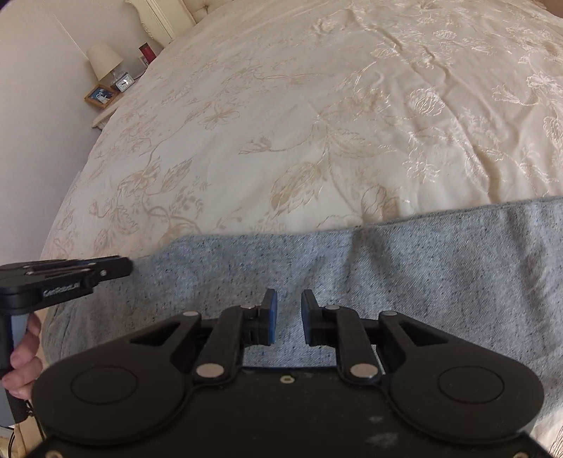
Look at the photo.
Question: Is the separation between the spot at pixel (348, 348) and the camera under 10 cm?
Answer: yes

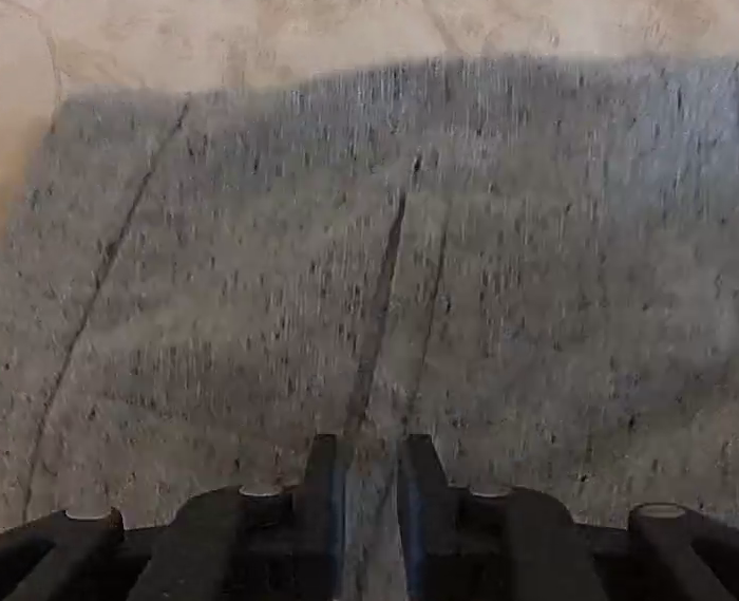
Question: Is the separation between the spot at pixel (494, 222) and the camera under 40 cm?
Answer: yes

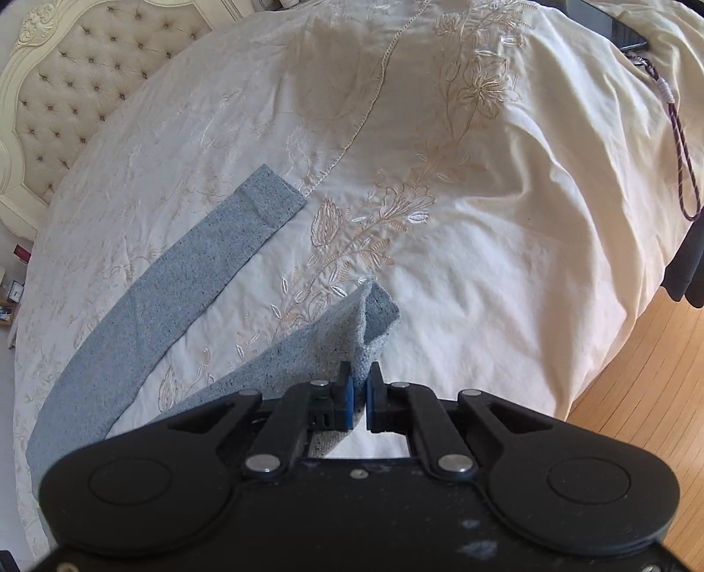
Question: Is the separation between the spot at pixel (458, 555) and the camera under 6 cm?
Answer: yes

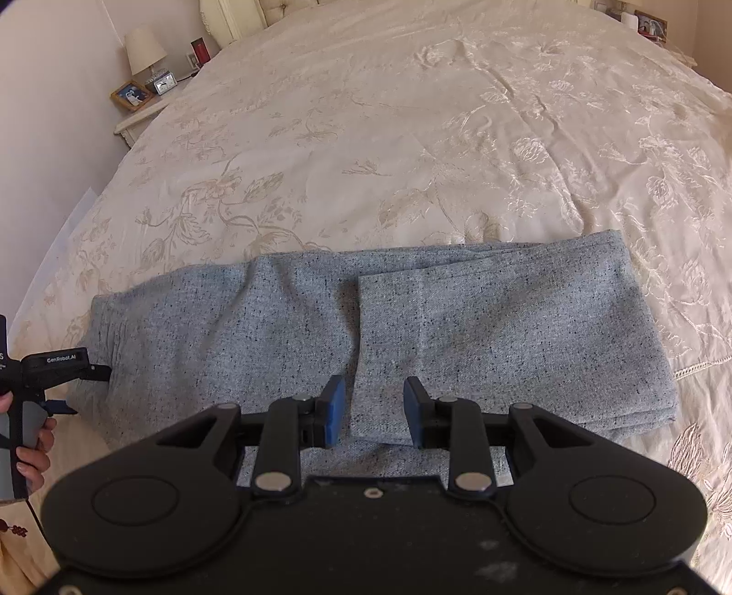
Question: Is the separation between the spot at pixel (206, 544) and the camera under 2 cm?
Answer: no

